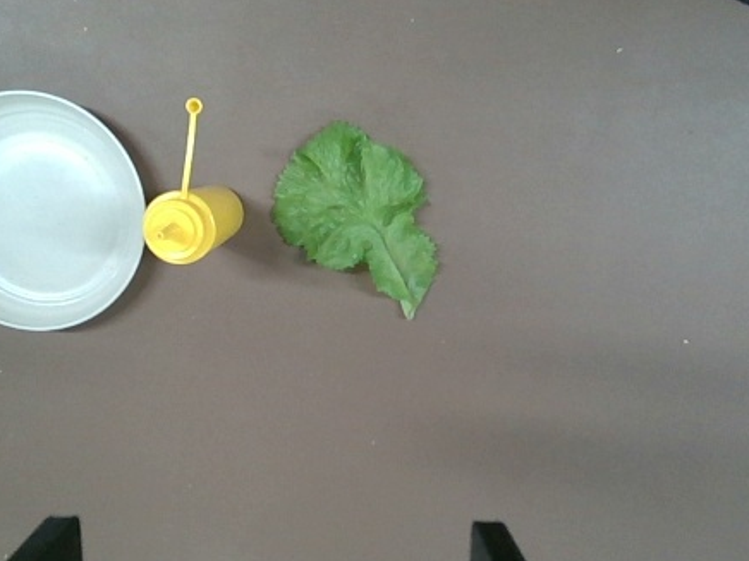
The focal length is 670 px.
Q1. If a cursor that belongs on the yellow squeeze bottle at column 189, row 222 sat on the leaf instead, which way would it be off, right or left?
A1. Right

Q2. Were this image turned on its side clockwise, would the leaf be shown below or above the yellow squeeze bottle at column 189, row 222?
A2. Below

